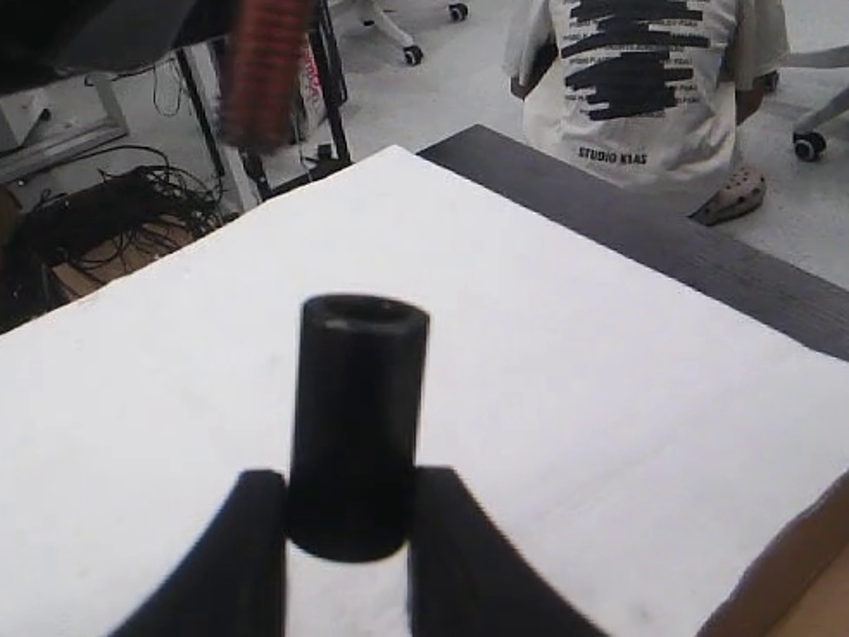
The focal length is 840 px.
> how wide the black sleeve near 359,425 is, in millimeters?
Around 17 mm.
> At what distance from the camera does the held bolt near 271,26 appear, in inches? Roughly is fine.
Around 4 in.
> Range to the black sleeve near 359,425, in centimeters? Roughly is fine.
Around 11 cm.
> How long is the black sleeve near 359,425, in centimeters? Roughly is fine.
Around 4 cm.
